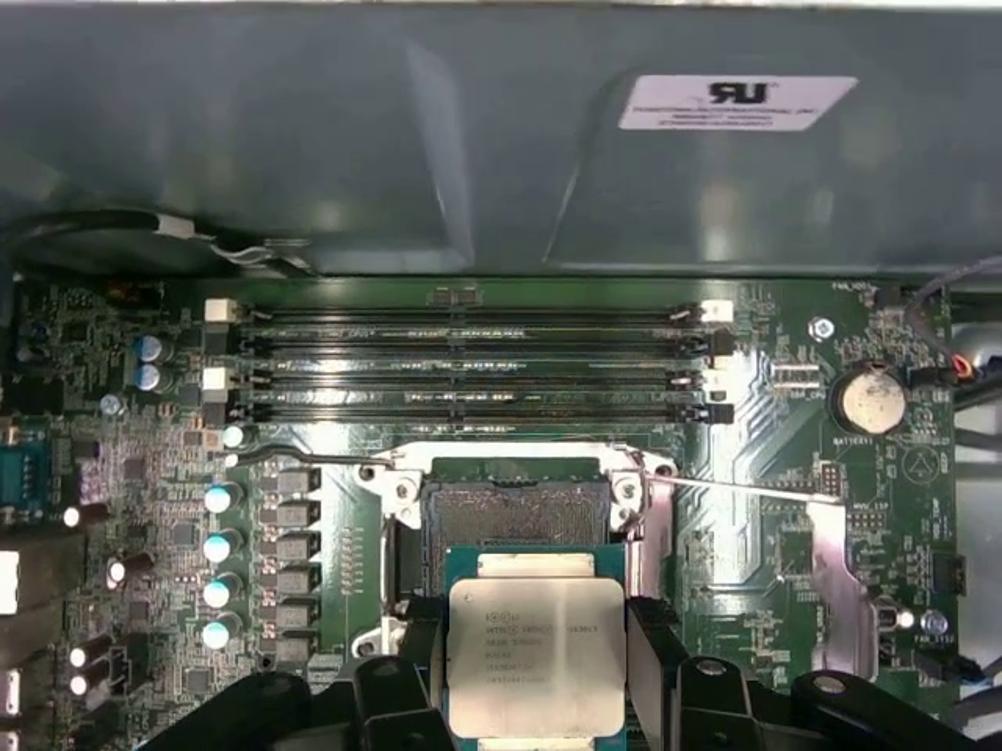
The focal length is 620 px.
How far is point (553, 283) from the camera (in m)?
0.198
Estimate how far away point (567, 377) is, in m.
0.197
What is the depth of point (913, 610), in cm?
19.8
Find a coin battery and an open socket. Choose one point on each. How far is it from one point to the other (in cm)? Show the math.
Coin battery: at (869, 399), depth ≈ 19.4 cm
Open socket: at (520, 524), depth ≈ 19.3 cm
Gap in the image plane ≈ 11.7 cm
Depth gap = 19.4 - 19.3 = 0.1 cm
Straight-line distance = √(gap in the image plane² + depth gap²) = √(11.7² + 0.1²) = 11.7 cm
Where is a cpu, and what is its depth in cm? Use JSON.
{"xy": [536, 654], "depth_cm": 15.0}
